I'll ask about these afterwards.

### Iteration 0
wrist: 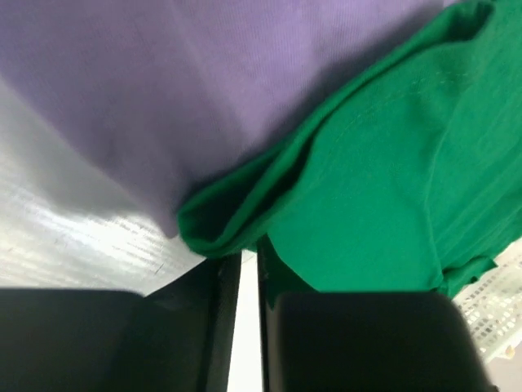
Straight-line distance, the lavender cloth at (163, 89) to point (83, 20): 26 millimetres.
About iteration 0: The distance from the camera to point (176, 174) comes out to 116 millimetres.
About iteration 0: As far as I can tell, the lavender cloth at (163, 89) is 96 millimetres from the camera.

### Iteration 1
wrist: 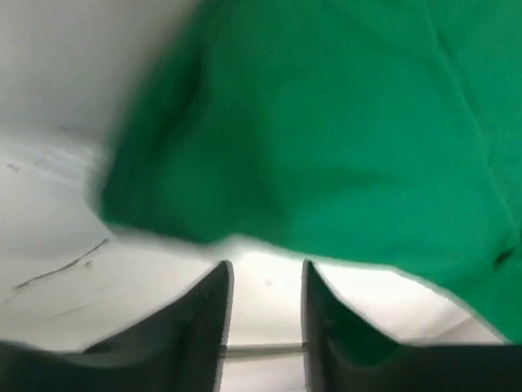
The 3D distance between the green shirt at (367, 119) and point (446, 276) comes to 301 millimetres.

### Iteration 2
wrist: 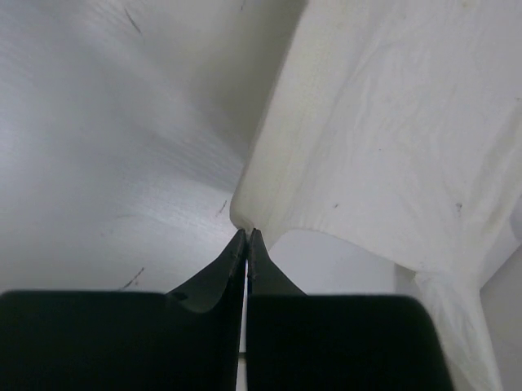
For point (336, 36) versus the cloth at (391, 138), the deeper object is the cloth at (391, 138).
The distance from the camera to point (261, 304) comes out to 33 millimetres.

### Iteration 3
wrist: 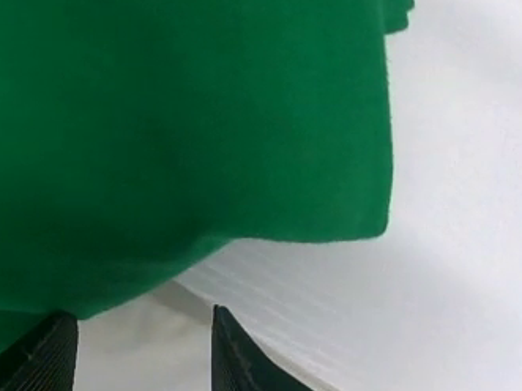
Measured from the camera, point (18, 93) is 109 millimetres away.
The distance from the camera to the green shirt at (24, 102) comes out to 110 millimetres.
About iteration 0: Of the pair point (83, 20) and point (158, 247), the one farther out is point (158, 247).
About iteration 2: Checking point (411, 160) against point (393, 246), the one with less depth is point (411, 160).
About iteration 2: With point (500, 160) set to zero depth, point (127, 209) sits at -233 millimetres.
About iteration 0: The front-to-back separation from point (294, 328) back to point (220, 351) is 44 millimetres.
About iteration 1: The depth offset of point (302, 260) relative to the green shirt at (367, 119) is 86 millimetres.
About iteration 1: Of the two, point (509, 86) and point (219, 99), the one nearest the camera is point (219, 99).
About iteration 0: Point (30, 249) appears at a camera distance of 107 millimetres.
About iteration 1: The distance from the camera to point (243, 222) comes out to 182 millimetres.
